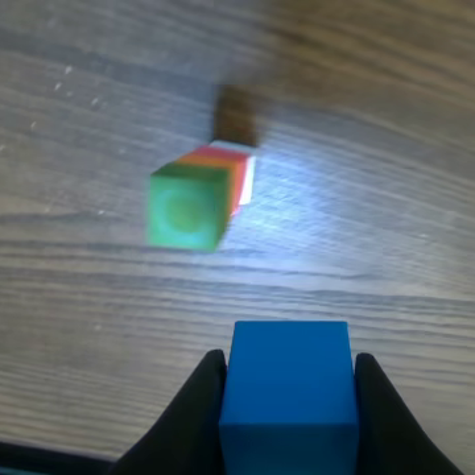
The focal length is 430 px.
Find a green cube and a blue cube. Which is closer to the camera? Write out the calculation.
Green cube: at (188, 189), depth ≈ 15.5 cm
Blue cube: at (288, 422), depth ≈ 7.4 cm
Compare the depths: 7.4 < 15.5
Closer: blue cube
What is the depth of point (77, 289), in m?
0.283
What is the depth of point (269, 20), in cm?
22.4
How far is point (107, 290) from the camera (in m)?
0.283
